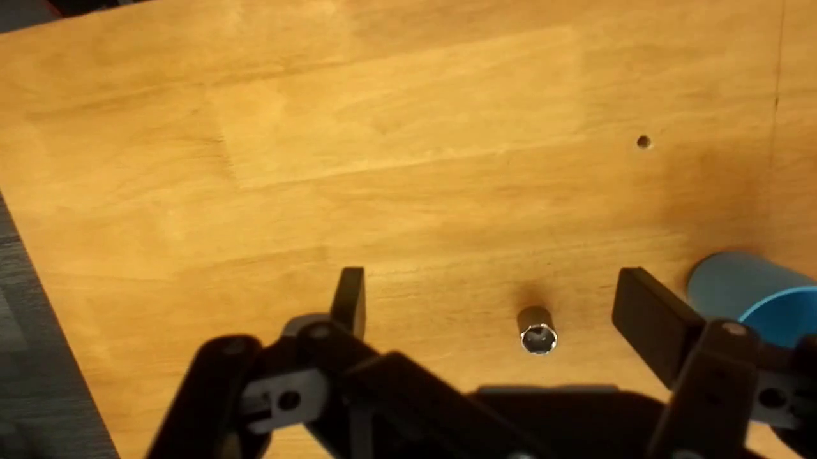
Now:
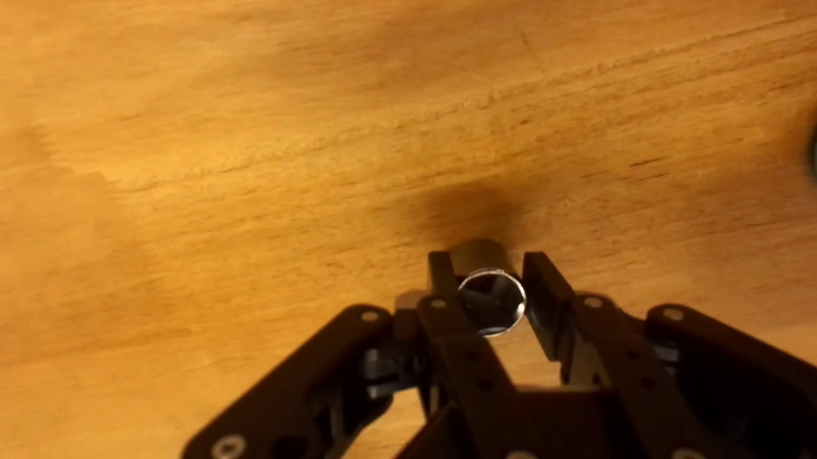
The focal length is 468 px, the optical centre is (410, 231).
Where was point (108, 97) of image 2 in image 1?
[365, 237]
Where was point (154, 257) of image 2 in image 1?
[368, 308]
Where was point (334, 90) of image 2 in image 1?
[468, 244]
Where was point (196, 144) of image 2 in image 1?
[401, 260]
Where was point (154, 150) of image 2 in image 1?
[380, 260]
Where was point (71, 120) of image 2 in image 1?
[346, 245]
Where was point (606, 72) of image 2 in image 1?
[594, 248]
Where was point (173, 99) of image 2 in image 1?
[394, 241]
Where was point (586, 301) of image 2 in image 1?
on the gripper
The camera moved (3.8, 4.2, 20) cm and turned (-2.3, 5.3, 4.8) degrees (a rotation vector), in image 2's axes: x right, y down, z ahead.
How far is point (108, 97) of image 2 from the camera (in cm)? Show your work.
In image 1: (365, 237)
Lens distortion: small
Corrected for the turn = (365, 237) rotated by (2.3, -5.3, -4.8) degrees = (321, 224)
Disparity in x = 321 - 108 = 213 px
Pixels from centre = 321 - 410 = -89 px
Depth = (focal length · move right - pixels from centre · move ahead) / disparity = (468 · 3.8 - (-89) · 20) / 213 = (1778.4 - (-1780)) / 213 = 3558.4 / 213 = 16.7 cm
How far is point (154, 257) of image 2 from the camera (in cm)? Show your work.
In image 1: (368, 308)
Lens distortion: small
Corrected for the turn = (368, 308) rotated by (2.3, -5.3, -4.8) degrees = (330, 295)
Disparity in x = 330 - 154 = 176 px
Pixels from centre = 330 - 410 = -80 px
Depth = (focal length · move right - pixels from centre · move ahead) / disparity = (468 · 3.8 - (-80) · 20) / 176 = (1778.4 - (-1600)) / 176 = 3378.4 / 176 = 19.2 cm
